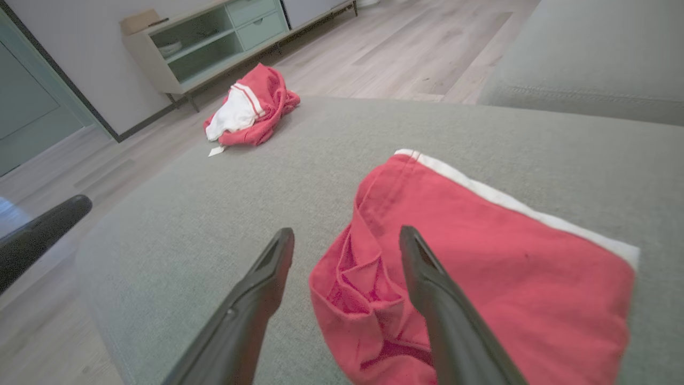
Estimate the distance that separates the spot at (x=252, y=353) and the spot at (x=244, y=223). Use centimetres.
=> 23.6 centimeters.
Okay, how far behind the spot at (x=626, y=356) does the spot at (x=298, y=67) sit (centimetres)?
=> 175.9 centimeters.
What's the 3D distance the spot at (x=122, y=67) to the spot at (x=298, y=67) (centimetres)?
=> 113.0 centimeters.
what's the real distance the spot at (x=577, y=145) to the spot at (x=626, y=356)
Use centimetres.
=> 19.6 centimeters.
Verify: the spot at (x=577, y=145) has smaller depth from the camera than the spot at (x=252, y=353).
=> No.
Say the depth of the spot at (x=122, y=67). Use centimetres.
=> 161.8 centimeters.
